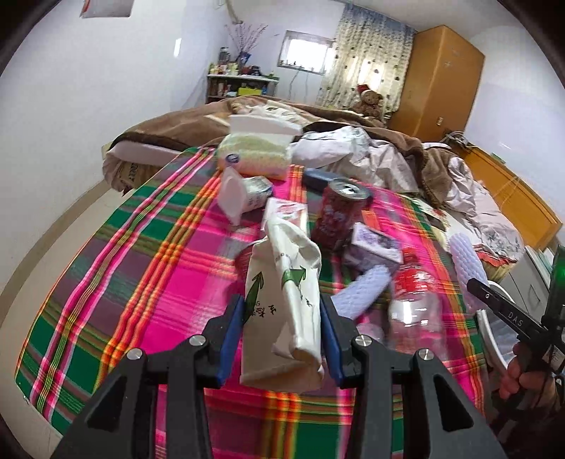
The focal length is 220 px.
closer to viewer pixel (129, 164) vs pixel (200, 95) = Pixel (129, 164)
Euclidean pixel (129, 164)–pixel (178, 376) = 0.712 m
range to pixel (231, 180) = 0.266 m
